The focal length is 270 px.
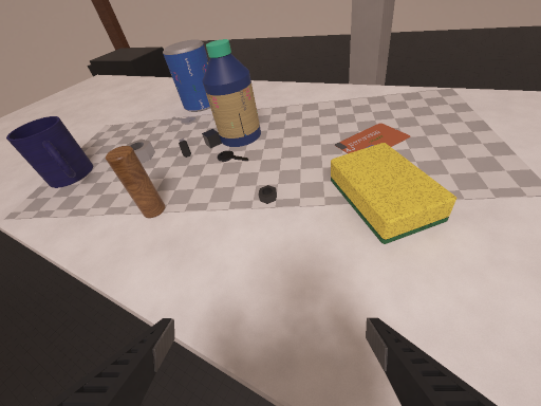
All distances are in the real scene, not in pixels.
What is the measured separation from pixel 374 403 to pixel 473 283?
119mm

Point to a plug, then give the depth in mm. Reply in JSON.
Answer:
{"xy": [184, 148], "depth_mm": 415}

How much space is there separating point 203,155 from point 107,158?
154mm

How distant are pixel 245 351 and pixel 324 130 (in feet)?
1.04

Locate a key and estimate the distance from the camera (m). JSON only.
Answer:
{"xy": [228, 157], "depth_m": 0.392}

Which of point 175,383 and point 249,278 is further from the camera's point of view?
point 175,383

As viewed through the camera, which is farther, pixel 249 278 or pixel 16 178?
pixel 16 178

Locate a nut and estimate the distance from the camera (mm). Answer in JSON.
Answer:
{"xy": [266, 191], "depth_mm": 321}

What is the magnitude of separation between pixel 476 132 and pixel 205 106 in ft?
1.44

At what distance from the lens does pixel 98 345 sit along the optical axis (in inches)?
47.55

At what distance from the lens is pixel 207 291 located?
0.799ft

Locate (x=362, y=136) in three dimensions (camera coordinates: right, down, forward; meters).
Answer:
(0.128, -0.092, 0.381)

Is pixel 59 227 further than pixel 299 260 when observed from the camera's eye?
Yes

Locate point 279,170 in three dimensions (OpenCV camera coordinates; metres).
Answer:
(0.012, -0.042, 0.355)

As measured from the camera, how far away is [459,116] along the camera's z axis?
38.2 cm

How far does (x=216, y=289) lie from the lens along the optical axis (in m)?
0.24

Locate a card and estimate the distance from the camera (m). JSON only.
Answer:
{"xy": [372, 137], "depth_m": 0.375}

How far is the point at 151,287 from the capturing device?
0.26 m

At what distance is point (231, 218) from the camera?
1.005 feet

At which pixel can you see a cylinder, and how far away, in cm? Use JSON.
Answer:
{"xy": [135, 181], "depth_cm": 28.9}

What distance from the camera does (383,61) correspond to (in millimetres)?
2261

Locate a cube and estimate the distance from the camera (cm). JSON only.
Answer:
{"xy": [211, 137], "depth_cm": 41.6}

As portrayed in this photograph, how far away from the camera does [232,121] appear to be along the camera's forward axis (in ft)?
1.27
